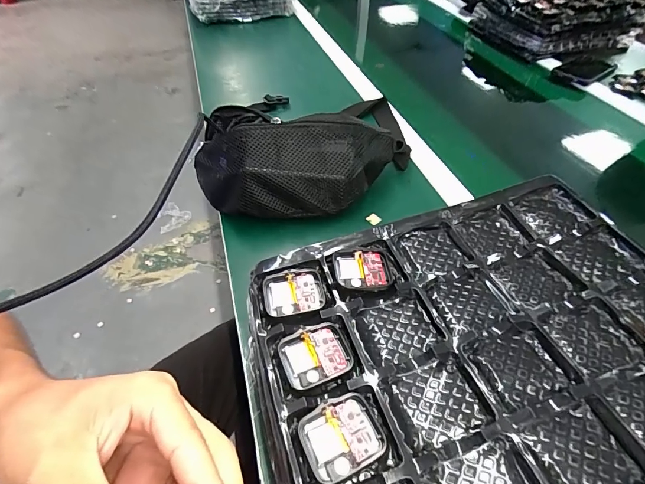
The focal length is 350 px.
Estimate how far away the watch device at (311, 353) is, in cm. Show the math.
Edges: (283, 368), (346, 342)
Physical size ≈ 4.4 cm
Size in pixels = √((346 − 283)² + (368 − 342)²) = 68 px
Depth = focal length × physical size / size in pixels = 350 × 4.4 / 68 = 22.6 cm
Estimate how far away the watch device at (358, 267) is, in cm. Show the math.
Edges: (334, 270), (388, 270)
Physical size ≈ 4.0 cm
Size in pixels = 388 − 334 = 54 px
Depth = focal length × physical size / size in pixels = 350 × 4.0 / 54 = 25.9 cm
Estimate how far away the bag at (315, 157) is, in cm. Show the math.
Edges: (194, 165), (410, 155)
Physical size ≈ 27.9 cm
Size in pixels = √((410 − 194)² + (165 − 155)²) = 216 px
Depth = focal length × physical size / size in pixels = 350 × 27.9 / 216 = 45.2 cm
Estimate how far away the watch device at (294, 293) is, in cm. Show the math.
Edges: (263, 294), (325, 294)
Physical size ≈ 4.6 cm
Size in pixels = 325 − 263 = 62 px
Depth = focal length × physical size / size in pixels = 350 × 4.6 / 62 = 26.0 cm
